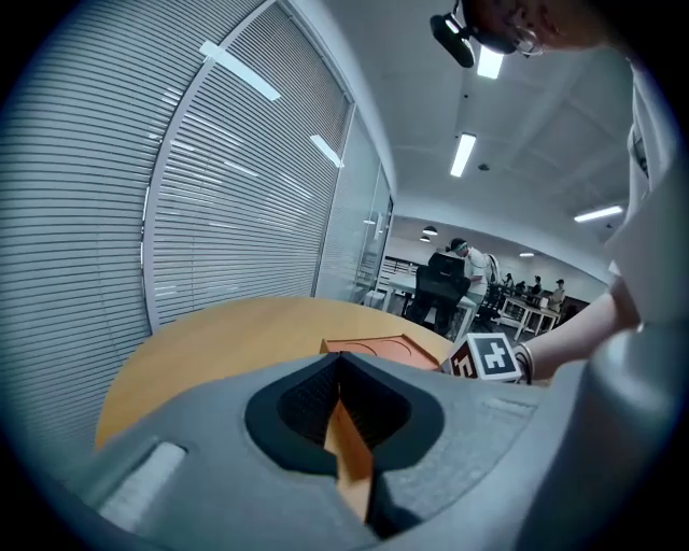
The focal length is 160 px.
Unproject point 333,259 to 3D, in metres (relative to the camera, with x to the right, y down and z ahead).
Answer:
(-0.087, -0.131, 1.551)

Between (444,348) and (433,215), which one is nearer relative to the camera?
(444,348)

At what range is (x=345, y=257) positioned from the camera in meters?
1.820

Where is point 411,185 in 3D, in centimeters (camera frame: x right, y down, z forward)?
(182.5, -231.2, 376.6)

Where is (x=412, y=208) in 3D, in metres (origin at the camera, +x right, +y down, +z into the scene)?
(1.838, -1.703, 3.862)

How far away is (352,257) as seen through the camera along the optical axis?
80.66 inches

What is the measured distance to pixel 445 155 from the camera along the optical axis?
108.30 inches

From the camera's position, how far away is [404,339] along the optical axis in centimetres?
41.8

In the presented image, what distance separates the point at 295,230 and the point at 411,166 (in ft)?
13.610

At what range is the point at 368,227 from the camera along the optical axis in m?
2.359

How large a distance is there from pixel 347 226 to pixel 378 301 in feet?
5.651

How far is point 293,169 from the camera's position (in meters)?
0.816

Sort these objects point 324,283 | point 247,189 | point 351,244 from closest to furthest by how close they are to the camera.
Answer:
1. point 247,189
2. point 324,283
3. point 351,244

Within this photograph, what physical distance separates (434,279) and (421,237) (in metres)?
4.005

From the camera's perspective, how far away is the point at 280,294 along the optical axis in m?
1.013

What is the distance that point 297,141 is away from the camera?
766 millimetres

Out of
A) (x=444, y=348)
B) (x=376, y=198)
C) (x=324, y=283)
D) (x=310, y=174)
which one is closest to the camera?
(x=444, y=348)

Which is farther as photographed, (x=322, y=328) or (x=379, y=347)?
(x=322, y=328)

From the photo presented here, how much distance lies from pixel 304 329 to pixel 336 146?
1334 mm

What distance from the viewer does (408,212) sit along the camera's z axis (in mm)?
3923

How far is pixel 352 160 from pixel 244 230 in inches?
49.62

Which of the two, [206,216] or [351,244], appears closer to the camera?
[206,216]

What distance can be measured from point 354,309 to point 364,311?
5.0 cm
